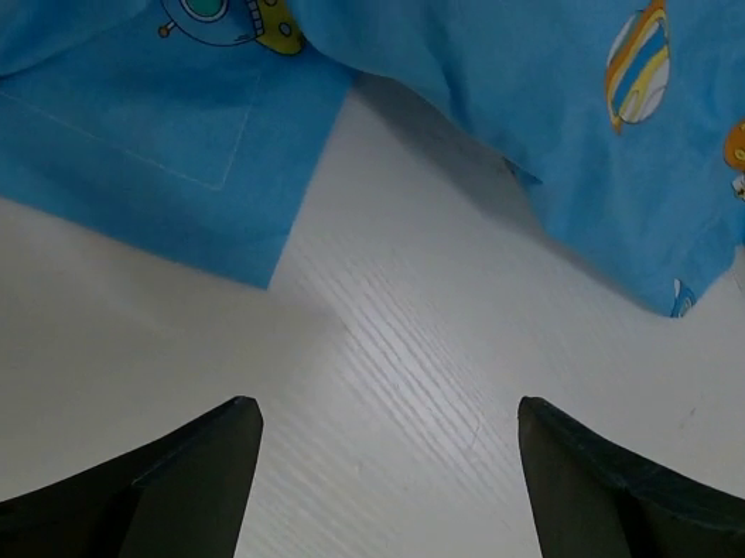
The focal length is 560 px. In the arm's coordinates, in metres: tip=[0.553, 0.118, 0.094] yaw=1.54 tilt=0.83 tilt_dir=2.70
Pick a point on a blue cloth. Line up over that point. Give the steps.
Blue cloth: at (119, 126)
Where the gripper would land: (319, 364)
Error right in the image ≈ -0.064 m
Error up in the image ≈ 0.083 m
Image right, in the arm's axes = (cos(yaw), sin(yaw)) = (cos(1.54), sin(1.54)) = (0.031, 1.000)
Image up, in the arm's axes = (-sin(yaw), cos(yaw)) = (-1.000, 0.031)
Move = error right * image right + error up * image up = -0.064 * (0.031, 1.000) + 0.083 * (-1.000, 0.031) = (-0.085, -0.061) m
New position = tip + move = (0.553, 0.118) + (-0.085, -0.061) = (0.468, 0.057) m
Length of the move = sqrt((-0.085)^2 + (-0.061)^2) = 0.105 m
Lined up already (within 0.02 m)? 0.105 >= 0.02, so no
